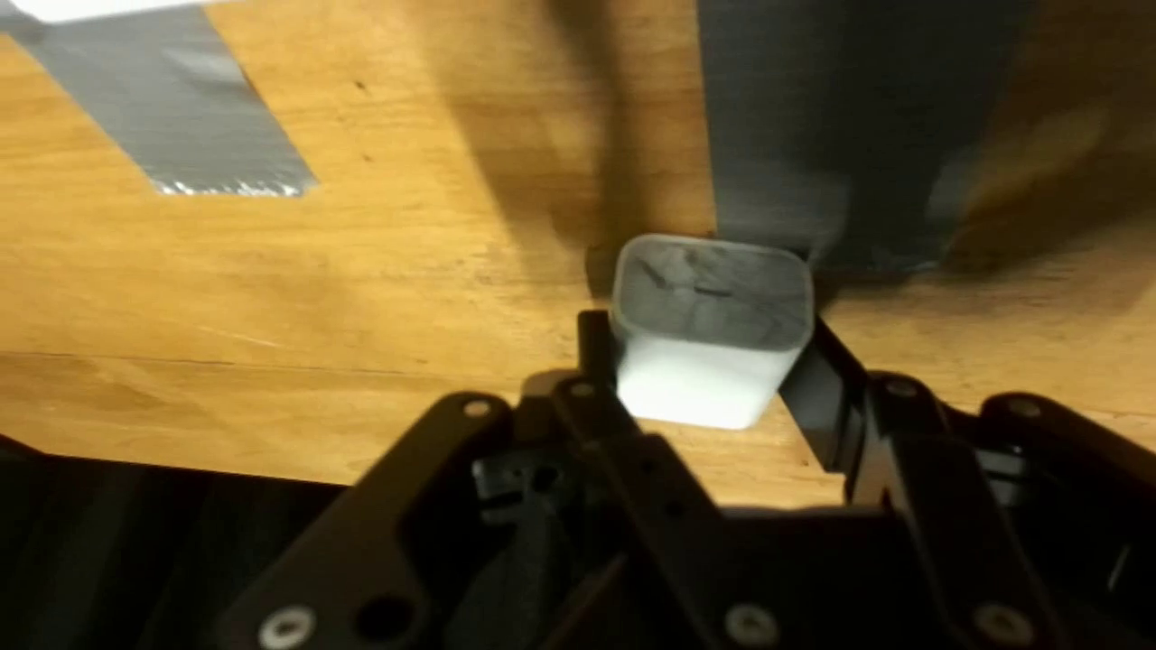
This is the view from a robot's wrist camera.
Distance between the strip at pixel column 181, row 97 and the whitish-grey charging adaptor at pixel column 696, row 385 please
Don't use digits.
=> One hundred twenty-seven millimetres
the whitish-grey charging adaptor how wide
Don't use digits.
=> Forty-one millimetres
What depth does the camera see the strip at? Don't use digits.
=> One hundred forty millimetres
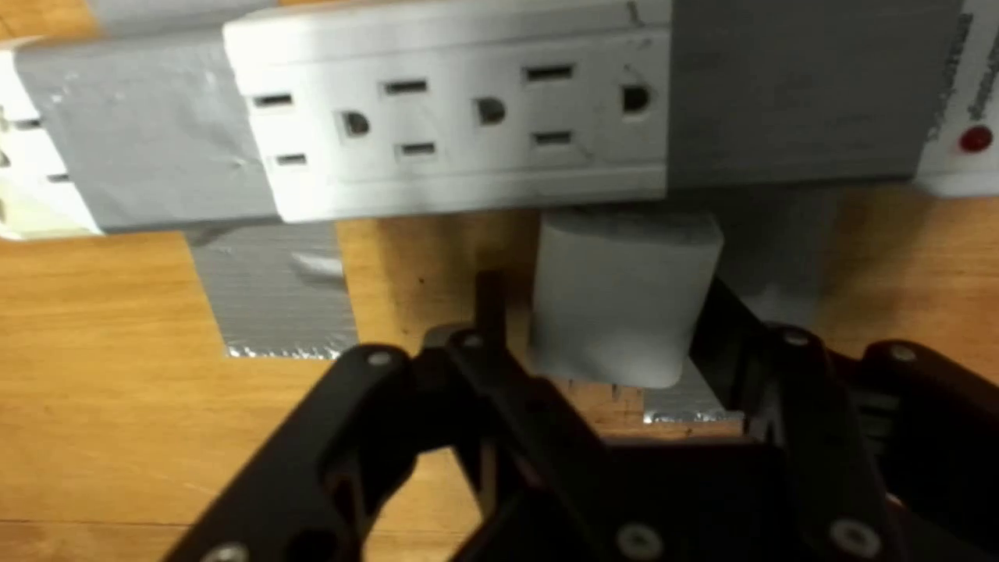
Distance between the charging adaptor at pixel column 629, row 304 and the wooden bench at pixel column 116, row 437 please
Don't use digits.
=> Two hundred nine millimetres
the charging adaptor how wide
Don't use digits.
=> Forty millimetres
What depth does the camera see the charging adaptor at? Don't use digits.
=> One hundred thirty-seven millimetres
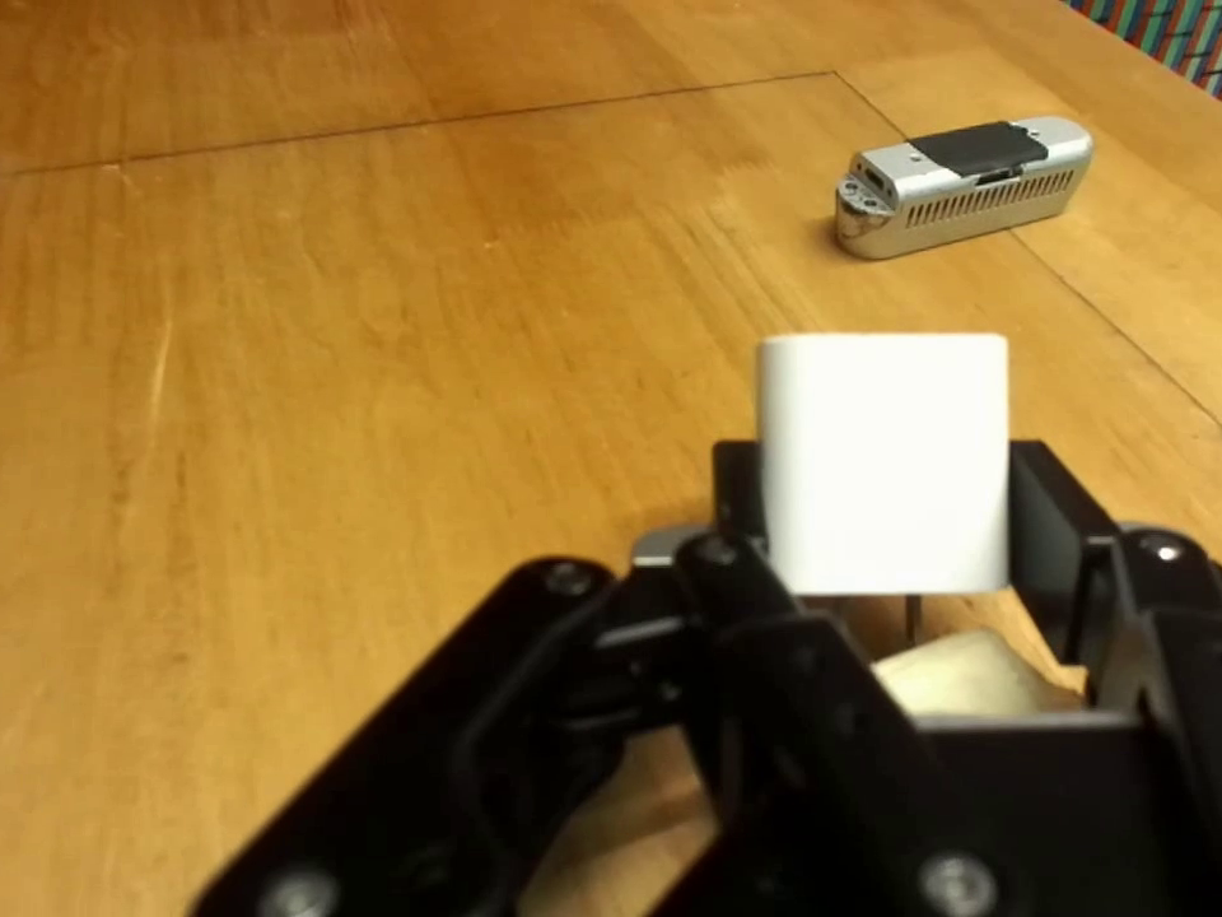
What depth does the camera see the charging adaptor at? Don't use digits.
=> One hundred fifty millimetres
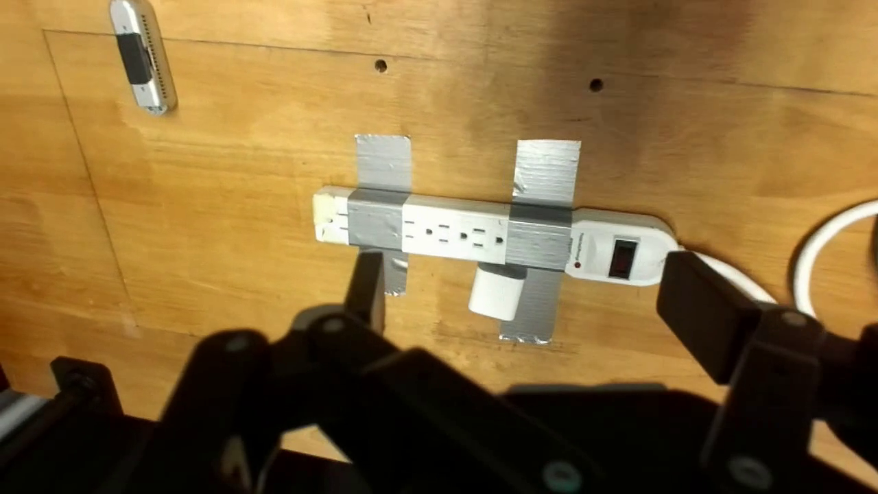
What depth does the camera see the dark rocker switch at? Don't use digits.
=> Three hundred seventy-four millimetres
